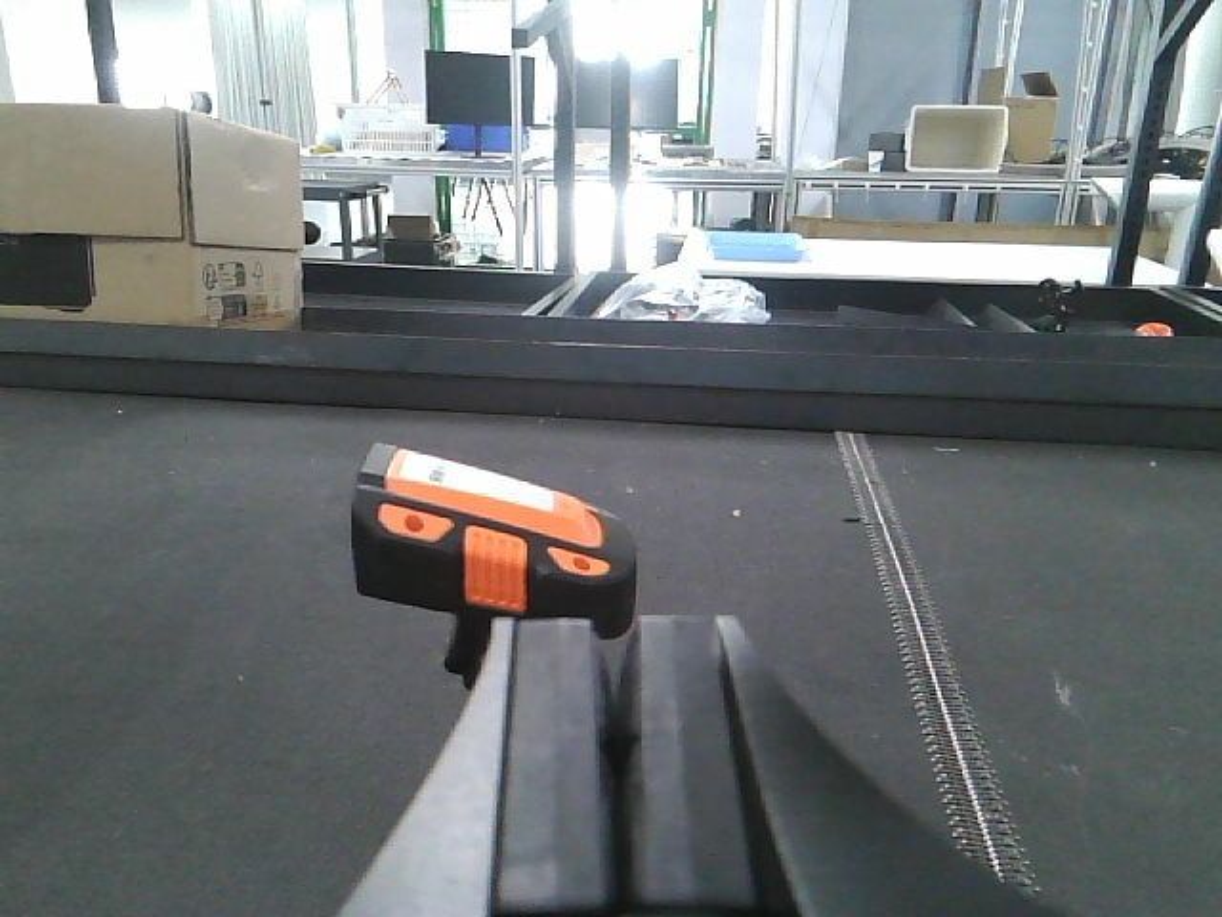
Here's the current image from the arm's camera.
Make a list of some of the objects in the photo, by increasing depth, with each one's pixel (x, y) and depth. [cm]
1. orange and black device: [476, 545]; 31.1 cm
2. cardboard box: [109, 213]; 99.2 cm
3. clear plastic bag: [669, 291]; 167.6 cm

